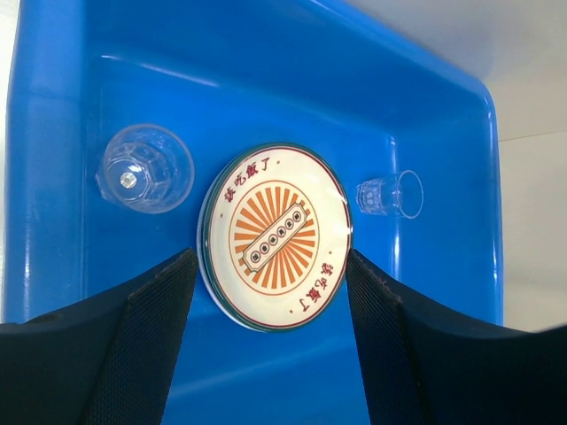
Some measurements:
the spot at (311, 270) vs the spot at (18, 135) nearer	spot at (18, 135)
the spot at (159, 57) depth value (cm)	31.0
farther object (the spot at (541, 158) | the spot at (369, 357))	spot at (541, 158)
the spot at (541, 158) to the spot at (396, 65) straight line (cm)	52.9
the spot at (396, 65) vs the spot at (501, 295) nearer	spot at (396, 65)
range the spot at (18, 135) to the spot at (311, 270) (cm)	31.8
